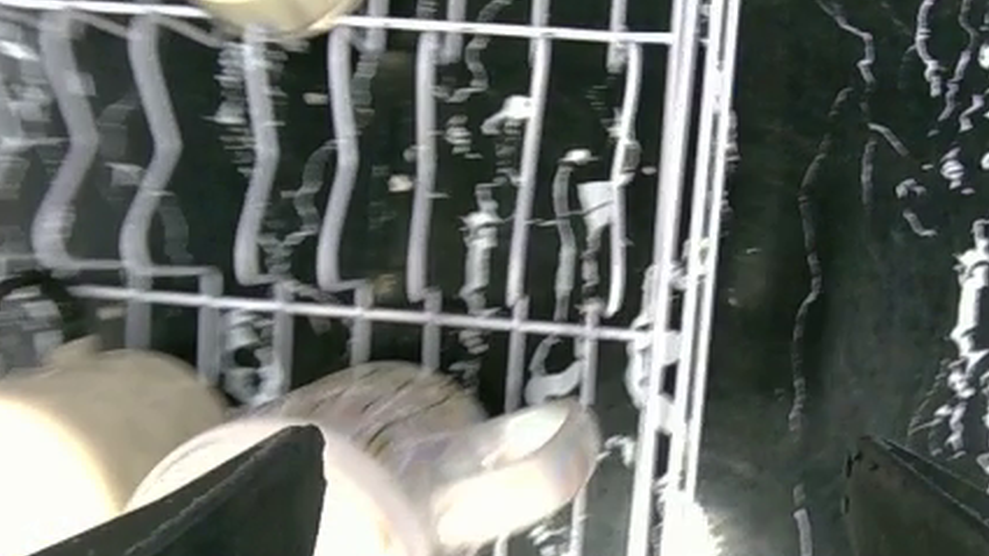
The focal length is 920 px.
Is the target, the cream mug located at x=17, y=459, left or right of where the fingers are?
left
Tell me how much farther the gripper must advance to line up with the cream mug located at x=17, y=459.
6.5 cm
